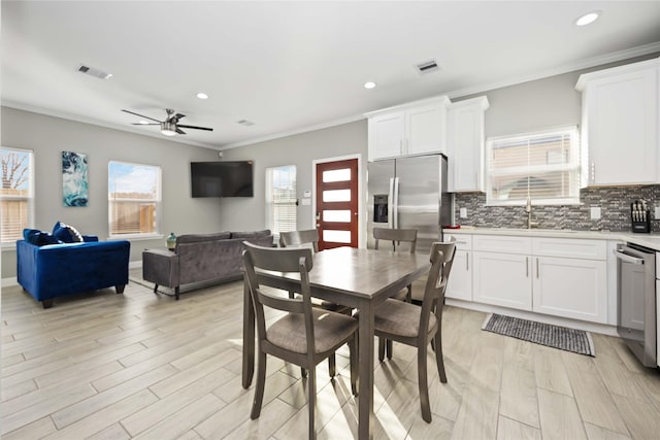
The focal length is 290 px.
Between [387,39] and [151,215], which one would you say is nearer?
[387,39]

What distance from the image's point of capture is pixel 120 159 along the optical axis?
5379 millimetres

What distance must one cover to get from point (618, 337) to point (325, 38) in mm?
3851

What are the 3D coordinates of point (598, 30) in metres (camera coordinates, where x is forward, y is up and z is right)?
(2.53, 1.68, 2.38)

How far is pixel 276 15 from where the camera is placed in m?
2.37

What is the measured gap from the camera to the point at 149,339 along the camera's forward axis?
8.39 ft

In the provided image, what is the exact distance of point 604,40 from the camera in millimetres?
2682

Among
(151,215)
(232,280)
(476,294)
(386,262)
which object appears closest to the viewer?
(386,262)

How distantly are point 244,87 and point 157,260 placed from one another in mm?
2562

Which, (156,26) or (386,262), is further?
(156,26)

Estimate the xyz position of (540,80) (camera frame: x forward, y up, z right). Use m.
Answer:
(3.29, 1.61, 2.43)

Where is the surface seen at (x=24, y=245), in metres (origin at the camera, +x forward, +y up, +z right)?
(3.61, -0.33, -3.86)

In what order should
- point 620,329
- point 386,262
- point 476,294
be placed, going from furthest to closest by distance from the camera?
point 476,294, point 620,329, point 386,262

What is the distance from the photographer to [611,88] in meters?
2.71

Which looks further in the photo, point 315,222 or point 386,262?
point 315,222

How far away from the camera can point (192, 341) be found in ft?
8.28

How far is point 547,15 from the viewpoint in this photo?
234cm

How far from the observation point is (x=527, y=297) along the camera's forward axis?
2938 millimetres

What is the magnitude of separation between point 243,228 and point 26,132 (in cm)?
381

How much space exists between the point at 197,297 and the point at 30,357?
1.63m

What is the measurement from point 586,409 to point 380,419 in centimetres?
124

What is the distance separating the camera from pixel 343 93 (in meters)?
3.87

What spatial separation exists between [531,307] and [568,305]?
30cm
